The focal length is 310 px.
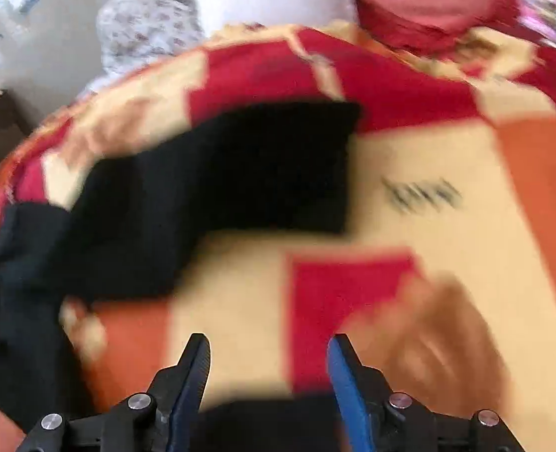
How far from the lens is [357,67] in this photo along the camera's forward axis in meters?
0.238

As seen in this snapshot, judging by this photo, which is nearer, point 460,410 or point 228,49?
point 460,410

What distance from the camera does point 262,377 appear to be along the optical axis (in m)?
0.167

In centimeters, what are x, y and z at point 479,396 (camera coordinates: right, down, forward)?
(11.5, 8.9, 12.4)

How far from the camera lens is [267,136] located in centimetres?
20.4

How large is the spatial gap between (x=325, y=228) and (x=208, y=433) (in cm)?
15.8

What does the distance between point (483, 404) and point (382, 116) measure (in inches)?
8.67

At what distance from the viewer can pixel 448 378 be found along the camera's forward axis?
137 mm

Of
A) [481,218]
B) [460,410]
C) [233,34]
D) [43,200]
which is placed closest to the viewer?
[460,410]

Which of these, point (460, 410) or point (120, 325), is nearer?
point (460, 410)

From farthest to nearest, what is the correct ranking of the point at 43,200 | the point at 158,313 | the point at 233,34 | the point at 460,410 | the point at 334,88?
the point at 233,34
the point at 43,200
the point at 334,88
the point at 158,313
the point at 460,410

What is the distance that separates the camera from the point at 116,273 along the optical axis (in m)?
0.216

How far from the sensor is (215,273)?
0.713 feet

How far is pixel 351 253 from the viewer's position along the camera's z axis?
20.4cm

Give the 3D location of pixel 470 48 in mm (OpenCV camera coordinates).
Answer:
(387, -373, 455)

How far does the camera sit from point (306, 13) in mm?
581

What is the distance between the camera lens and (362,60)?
0.791ft

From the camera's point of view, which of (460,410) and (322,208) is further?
(322,208)

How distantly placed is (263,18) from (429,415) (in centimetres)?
75.1

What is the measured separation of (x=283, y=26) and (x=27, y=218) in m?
0.486

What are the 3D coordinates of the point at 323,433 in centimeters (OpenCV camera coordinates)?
(2.6, 11.0, 13.6)

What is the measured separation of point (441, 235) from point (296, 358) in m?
0.127
